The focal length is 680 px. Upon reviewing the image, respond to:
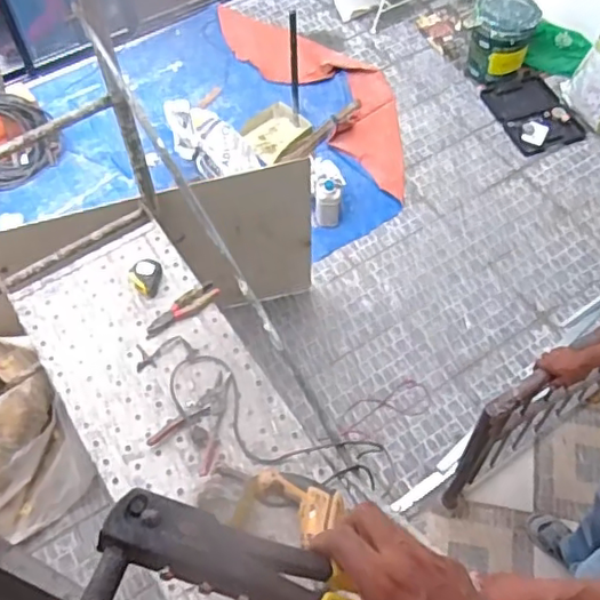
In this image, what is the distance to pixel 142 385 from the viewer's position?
163.3 cm

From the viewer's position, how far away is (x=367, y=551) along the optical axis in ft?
1.43

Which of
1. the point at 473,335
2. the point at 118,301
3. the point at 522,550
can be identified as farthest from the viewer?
the point at 473,335

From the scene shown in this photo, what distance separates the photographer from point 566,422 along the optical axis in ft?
8.00

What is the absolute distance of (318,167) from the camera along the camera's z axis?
114.34 inches

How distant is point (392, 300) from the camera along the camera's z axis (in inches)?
111.39

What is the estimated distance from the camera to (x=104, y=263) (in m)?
1.83

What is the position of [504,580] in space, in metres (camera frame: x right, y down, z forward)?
(0.322, 0.440, 1.095)

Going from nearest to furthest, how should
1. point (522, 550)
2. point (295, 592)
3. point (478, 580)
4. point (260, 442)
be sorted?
point (295, 592), point (478, 580), point (260, 442), point (522, 550)

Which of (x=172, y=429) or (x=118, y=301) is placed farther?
(x=118, y=301)

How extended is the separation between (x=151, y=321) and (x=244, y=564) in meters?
1.32

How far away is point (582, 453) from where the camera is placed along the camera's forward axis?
2391 mm

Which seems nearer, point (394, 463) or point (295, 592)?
point (295, 592)

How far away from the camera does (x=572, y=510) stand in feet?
7.71

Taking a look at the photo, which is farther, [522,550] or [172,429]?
[522,550]

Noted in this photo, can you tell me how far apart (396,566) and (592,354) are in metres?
1.36

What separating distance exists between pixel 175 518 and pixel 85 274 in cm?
146.8

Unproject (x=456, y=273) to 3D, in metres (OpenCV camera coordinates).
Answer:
(0.659, -0.111, 2.860)

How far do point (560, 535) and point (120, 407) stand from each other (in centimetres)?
147.9

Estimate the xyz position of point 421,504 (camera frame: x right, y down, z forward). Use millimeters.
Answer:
(415, 700, 2371)

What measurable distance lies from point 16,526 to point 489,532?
157.2cm

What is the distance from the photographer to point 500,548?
228.4 centimetres

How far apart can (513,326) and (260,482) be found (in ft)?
5.35
